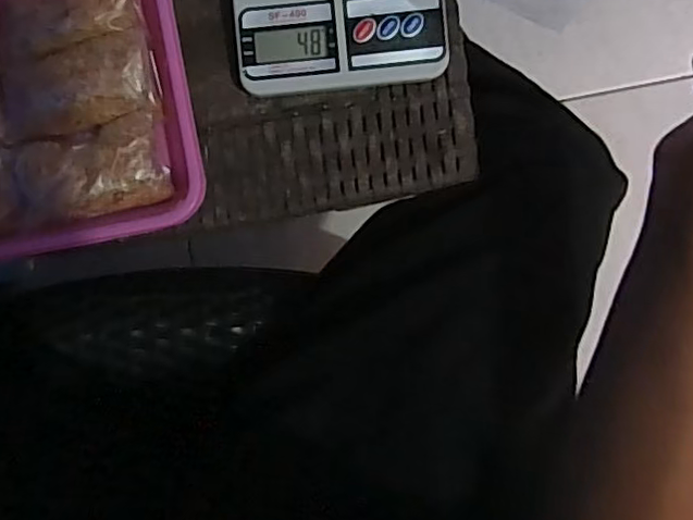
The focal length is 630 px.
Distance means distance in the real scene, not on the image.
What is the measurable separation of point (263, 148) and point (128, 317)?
21.3cm

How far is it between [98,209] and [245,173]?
0.094 m

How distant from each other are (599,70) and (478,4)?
6.76 inches

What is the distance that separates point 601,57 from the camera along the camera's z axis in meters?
0.848

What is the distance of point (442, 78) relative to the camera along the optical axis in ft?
1.314

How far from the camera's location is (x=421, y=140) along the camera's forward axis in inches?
15.92

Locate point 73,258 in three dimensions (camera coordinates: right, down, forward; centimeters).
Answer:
(-35.9, 0.1, 78.3)

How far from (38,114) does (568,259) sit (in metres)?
0.331

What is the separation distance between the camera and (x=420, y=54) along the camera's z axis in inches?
15.16

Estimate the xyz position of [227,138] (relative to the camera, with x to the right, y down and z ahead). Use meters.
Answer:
(-0.077, -0.077, 0.389)

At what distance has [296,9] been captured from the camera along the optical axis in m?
0.371

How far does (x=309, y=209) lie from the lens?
1.308 ft

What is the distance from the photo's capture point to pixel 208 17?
0.387m

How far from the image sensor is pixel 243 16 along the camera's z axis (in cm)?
36.6

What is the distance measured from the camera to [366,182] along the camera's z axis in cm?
40.1

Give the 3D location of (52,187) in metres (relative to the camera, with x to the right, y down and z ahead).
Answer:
(-0.173, -0.041, 0.344)

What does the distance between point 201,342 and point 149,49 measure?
0.835 feet

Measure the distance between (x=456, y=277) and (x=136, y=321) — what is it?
0.839ft
